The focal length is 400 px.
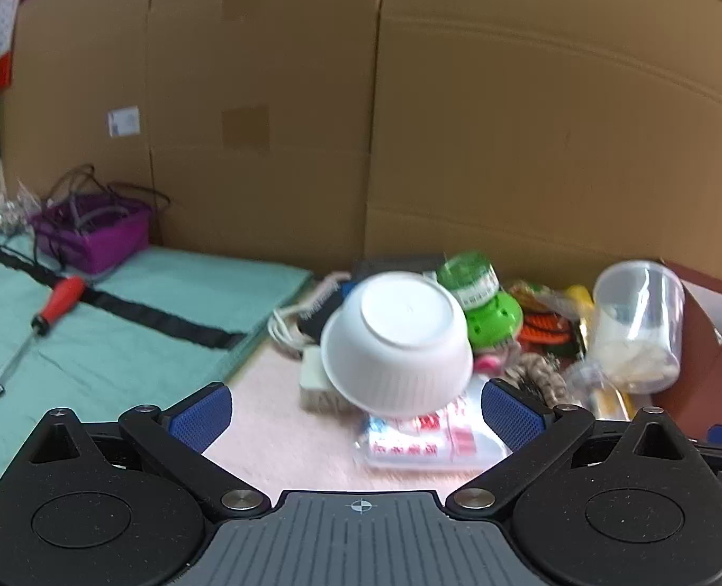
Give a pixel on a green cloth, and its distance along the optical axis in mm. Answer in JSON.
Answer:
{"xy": [78, 355], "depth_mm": 320}

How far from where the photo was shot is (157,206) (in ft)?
1.750

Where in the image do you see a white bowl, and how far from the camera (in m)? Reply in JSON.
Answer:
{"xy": [397, 344], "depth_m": 0.250}

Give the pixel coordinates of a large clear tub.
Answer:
(641, 324)

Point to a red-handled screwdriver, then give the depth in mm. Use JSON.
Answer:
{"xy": [37, 324], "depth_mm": 330}

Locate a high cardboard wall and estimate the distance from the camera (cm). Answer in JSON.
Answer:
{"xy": [396, 116], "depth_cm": 39.8}

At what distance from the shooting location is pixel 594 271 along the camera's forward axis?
40.7 centimetres

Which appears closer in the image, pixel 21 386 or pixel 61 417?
pixel 61 417

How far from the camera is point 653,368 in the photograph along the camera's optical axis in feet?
0.853

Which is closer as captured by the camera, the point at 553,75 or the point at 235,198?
the point at 553,75

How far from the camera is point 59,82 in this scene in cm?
48.1

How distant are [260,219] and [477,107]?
0.988 feet

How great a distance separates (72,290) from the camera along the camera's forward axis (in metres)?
0.393

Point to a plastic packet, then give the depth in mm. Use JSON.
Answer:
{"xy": [427, 441], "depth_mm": 247}

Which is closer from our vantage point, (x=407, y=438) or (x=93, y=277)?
(x=407, y=438)

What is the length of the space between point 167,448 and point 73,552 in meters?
0.037

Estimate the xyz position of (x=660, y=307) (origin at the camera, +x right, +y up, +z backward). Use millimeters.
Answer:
(260, -13, -270)

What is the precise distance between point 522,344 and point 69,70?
31.38 inches

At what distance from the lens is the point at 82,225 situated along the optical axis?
1.483 feet

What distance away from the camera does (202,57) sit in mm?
414

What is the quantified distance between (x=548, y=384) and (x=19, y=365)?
495 mm

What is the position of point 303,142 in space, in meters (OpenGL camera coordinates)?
(-0.068, 0.178, -0.438)

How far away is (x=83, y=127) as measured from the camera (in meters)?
0.508
